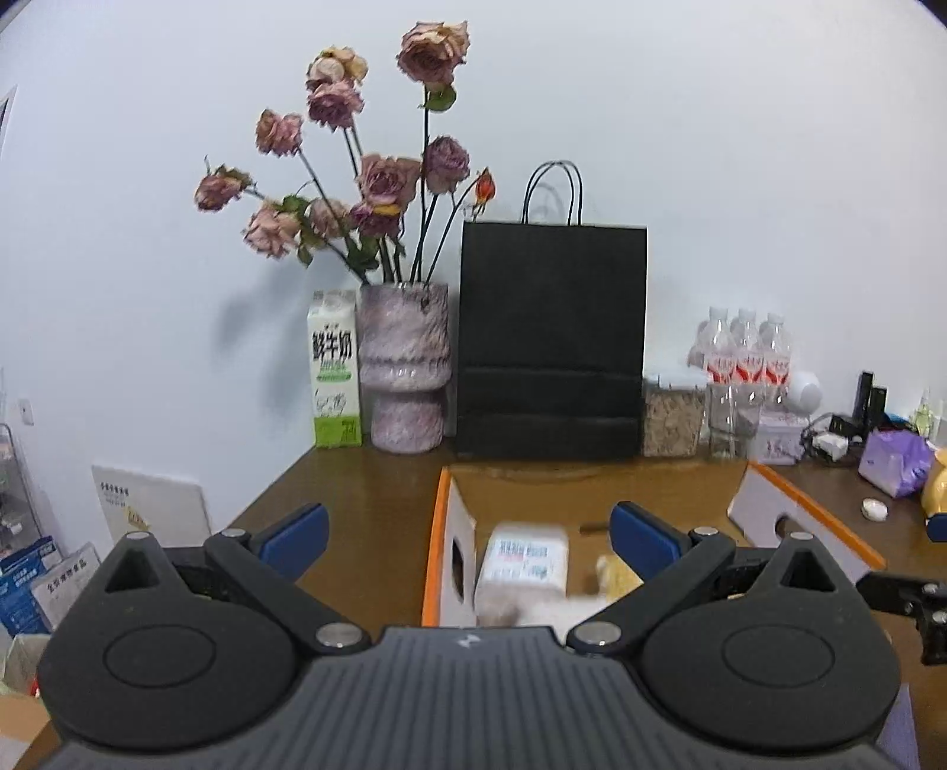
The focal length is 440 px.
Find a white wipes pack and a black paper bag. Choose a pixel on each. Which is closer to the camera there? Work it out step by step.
White wipes pack: pixel (524, 560), depth ≈ 31.4 cm
Black paper bag: pixel (553, 341), depth ≈ 59.5 cm
Compare the depths: 31.4 < 59.5
Answer: white wipes pack
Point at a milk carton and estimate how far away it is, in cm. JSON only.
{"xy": [334, 368], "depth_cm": 64.0}
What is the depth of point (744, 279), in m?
0.65
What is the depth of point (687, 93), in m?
0.57
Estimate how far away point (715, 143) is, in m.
0.59
